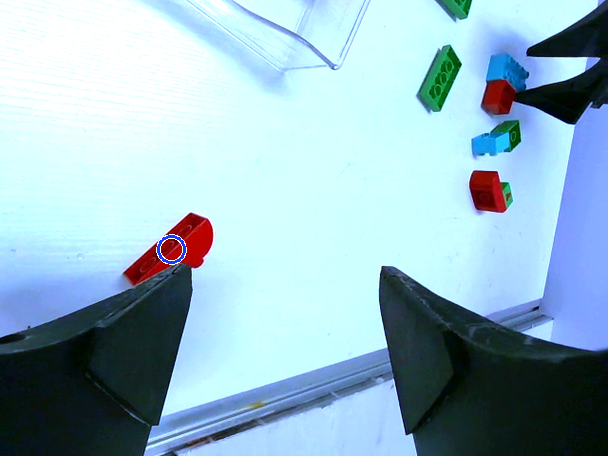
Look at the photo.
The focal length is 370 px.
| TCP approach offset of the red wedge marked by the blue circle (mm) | 63 |
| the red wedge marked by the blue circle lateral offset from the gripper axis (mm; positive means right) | -77 |
